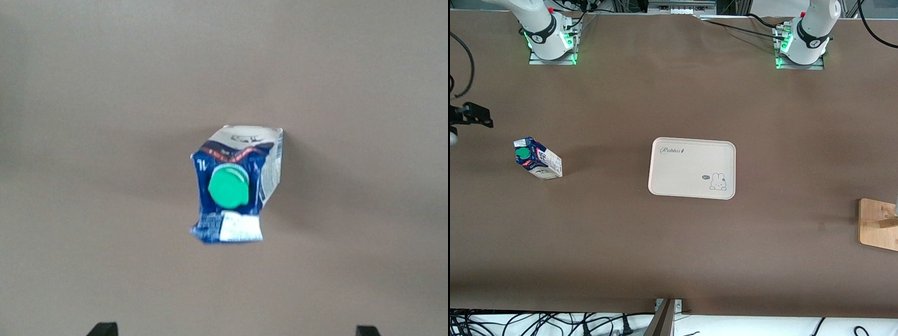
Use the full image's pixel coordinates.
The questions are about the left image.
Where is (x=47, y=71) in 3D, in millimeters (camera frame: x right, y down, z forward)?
(-225, -123, 547)

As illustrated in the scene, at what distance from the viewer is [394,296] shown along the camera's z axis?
0.514 meters

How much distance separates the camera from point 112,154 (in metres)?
0.554

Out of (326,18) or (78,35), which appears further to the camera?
(78,35)

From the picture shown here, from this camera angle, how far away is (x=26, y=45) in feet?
1.788

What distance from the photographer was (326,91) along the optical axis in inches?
18.80

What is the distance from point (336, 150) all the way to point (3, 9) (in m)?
0.452

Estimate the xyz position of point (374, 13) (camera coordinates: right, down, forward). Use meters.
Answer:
(0.171, -0.176, 0.448)

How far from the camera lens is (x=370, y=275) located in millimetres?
515

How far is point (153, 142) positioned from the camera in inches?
21.22

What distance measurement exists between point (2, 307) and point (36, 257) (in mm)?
114

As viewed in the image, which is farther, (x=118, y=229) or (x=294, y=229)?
(x=118, y=229)

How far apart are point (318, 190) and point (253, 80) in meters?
0.159

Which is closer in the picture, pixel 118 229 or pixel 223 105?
pixel 223 105

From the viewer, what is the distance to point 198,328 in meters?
0.588

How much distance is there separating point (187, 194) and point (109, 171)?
110 mm

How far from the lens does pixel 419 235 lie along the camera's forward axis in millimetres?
490
